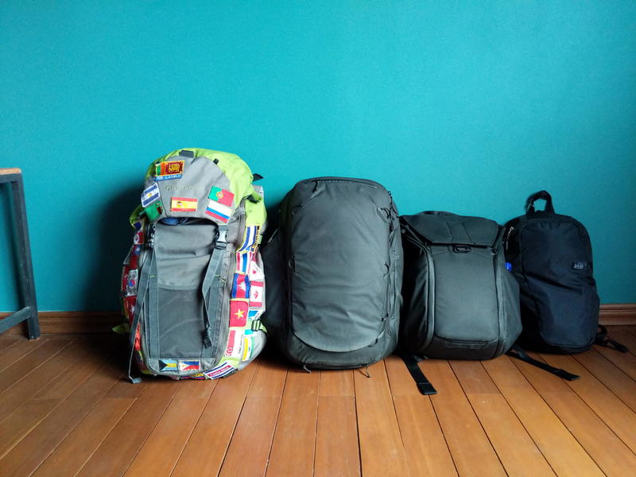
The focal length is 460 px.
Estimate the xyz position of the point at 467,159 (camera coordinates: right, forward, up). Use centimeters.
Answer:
(60, 185, 32)

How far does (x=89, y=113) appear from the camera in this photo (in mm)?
1817

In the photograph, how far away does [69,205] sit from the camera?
74.1 inches

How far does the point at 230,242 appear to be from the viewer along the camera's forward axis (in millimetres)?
1563

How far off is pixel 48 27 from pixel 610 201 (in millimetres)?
2310

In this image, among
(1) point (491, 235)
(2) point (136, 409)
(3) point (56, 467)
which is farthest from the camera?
(1) point (491, 235)

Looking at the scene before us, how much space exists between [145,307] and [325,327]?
0.60 metres

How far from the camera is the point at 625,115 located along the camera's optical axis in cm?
182

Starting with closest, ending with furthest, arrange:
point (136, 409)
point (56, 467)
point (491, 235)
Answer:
point (56, 467) < point (136, 409) < point (491, 235)

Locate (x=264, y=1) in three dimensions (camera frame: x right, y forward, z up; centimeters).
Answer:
(-20, 173, 88)

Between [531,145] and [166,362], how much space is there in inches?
62.2

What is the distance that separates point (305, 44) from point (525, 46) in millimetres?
835

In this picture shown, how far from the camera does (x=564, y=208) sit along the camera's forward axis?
190 centimetres

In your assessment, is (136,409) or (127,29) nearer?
(136,409)

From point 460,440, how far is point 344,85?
1288mm

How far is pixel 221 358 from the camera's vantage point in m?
1.52

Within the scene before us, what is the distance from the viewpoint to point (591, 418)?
134 cm

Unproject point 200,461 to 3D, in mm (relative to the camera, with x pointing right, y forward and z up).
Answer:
(-294, 1162, -559)

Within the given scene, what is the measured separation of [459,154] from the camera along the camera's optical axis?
1847mm

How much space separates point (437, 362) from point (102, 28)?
1.77 m

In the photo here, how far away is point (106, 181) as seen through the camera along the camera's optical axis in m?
1.86

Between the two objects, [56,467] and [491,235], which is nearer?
[56,467]

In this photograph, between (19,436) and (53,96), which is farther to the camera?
(53,96)
